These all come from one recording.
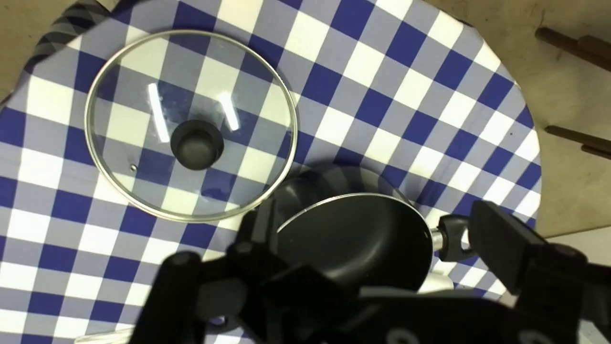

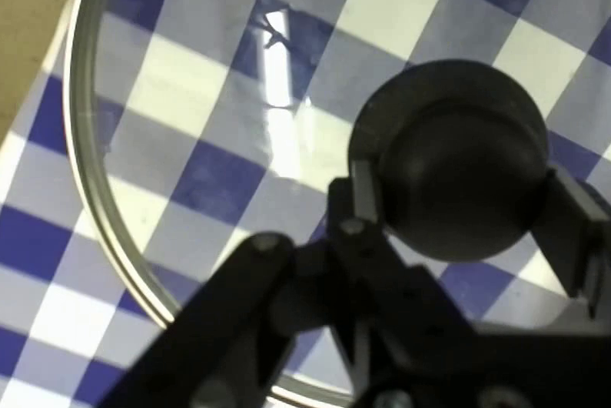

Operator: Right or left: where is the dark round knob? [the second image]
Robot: right
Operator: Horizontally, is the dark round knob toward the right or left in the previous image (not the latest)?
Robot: left
